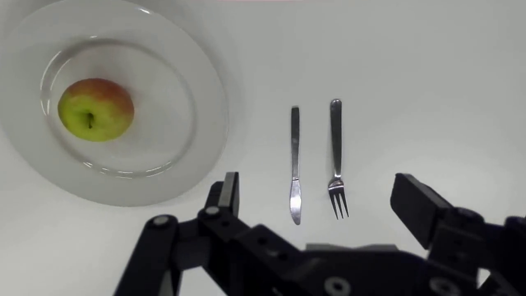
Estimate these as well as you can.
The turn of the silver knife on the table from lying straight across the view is 87°.
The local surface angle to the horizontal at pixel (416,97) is 0°.
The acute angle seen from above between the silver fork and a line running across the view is 81°.
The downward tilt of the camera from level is 63°.
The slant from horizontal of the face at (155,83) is 1°.
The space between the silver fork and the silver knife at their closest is 46 mm.
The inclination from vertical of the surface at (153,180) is 67°.
